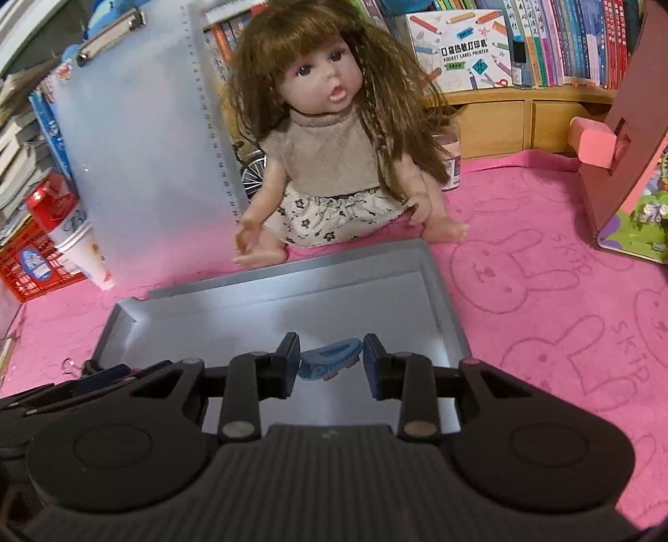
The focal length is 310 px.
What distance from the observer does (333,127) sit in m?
0.242

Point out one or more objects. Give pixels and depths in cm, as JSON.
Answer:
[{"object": "blue ridged clip", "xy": [330, 364], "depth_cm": 14.3}]

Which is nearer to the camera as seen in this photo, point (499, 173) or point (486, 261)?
point (486, 261)

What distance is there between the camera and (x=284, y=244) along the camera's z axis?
0.980 ft

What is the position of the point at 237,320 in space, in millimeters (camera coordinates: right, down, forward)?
(-77, 45, 248)

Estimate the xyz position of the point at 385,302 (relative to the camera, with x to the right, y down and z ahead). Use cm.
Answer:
(4.1, 2.7, 22.6)

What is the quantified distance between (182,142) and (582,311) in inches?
15.21

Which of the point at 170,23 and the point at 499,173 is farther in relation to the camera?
the point at 499,173

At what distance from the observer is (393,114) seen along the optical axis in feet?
0.766

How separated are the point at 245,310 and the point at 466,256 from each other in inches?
7.47

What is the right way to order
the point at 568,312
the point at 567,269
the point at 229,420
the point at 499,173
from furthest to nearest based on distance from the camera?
the point at 499,173, the point at 567,269, the point at 568,312, the point at 229,420

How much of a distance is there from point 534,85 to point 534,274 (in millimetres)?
244

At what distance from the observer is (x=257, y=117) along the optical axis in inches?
9.61

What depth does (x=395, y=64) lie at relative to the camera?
0.702 feet

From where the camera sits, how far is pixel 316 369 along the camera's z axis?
140 millimetres

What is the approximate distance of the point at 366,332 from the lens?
21.3cm

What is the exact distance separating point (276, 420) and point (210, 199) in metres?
0.221

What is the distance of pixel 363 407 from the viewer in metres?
0.176
